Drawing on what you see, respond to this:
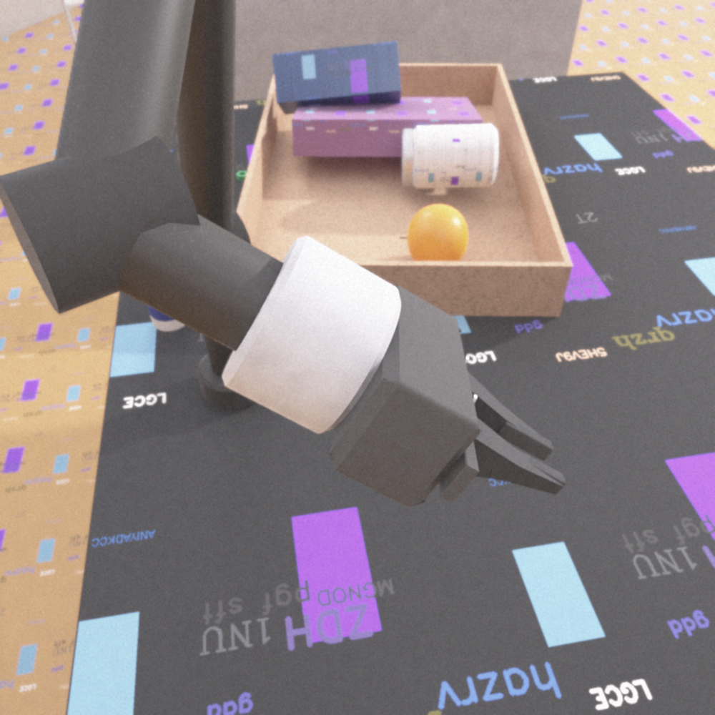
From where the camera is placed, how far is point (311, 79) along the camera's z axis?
1.028 meters

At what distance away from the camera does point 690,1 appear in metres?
4.308

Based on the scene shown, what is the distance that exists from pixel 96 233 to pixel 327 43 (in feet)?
4.563

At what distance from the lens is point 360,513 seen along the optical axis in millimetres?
620

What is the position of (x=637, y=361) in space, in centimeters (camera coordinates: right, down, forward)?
(31.7, 0.4, 76.1)

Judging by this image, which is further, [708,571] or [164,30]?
[708,571]

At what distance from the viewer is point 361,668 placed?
1.708 ft

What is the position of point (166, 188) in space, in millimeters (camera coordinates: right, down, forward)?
(-71, -63, 252)

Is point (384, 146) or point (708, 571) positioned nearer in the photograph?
point (708, 571)

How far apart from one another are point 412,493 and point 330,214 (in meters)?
0.763

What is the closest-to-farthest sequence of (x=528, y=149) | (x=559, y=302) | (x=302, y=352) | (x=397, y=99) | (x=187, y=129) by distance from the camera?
1. (x=302, y=352)
2. (x=187, y=129)
3. (x=559, y=302)
4. (x=528, y=149)
5. (x=397, y=99)

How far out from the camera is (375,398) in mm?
247

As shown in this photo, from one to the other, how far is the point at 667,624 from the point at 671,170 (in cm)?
77.6

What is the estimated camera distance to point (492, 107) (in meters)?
1.229

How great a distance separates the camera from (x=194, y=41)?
0.415 m

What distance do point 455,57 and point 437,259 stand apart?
3.008ft

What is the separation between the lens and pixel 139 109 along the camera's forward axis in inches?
10.12
